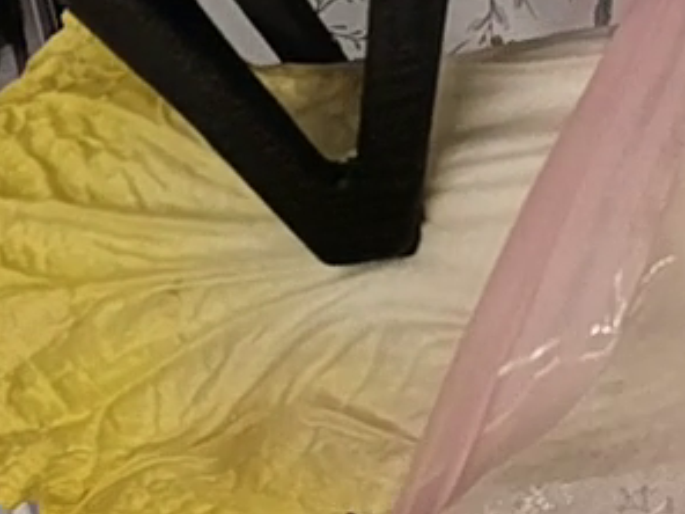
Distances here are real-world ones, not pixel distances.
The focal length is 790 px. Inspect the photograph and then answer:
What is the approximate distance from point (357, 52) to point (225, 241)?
0.207 metres

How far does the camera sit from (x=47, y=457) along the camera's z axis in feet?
0.439

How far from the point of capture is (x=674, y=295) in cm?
11.1

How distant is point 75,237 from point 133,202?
0.012m

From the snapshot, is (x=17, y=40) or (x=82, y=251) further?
(x=17, y=40)

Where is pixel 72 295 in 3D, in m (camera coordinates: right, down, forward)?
(-0.045, 0.007, 0.128)

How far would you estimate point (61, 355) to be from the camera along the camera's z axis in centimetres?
12.8

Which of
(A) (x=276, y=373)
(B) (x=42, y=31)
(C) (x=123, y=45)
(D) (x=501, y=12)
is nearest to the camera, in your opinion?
(C) (x=123, y=45)

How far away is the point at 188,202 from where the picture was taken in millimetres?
129

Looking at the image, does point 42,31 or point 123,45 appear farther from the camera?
point 42,31

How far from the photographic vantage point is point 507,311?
0.104m

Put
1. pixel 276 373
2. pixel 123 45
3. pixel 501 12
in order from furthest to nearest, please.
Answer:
pixel 501 12, pixel 276 373, pixel 123 45

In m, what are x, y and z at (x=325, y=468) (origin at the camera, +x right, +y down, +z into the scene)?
(-0.003, 0.036, 0.131)

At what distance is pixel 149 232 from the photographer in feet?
0.422

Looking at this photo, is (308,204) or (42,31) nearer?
(308,204)

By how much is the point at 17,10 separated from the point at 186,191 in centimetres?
28.0

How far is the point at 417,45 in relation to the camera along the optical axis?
9.6 centimetres

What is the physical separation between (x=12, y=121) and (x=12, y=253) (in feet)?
0.083

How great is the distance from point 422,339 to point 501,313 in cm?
2.0

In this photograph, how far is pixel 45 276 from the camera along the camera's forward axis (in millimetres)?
128

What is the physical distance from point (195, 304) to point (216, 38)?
0.147 ft

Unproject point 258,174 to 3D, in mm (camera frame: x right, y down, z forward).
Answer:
(-12, -11, 110)

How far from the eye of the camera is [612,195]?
10.4 centimetres
